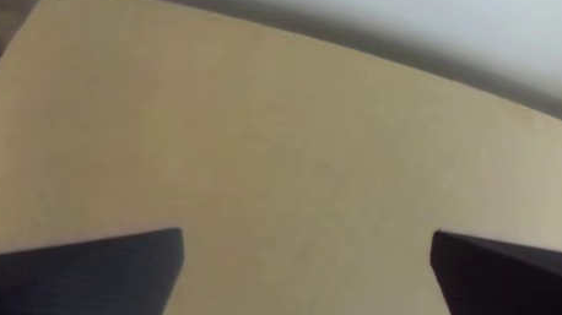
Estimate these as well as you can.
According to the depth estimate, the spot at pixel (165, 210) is 34 centimeters from the camera.
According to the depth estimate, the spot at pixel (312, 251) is 35 centimeters from the camera.
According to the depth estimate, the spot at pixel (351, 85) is 43 centimeters from the camera.
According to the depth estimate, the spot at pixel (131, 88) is 39 centimeters from the camera.
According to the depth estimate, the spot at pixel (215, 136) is 38 centimeters from the camera.
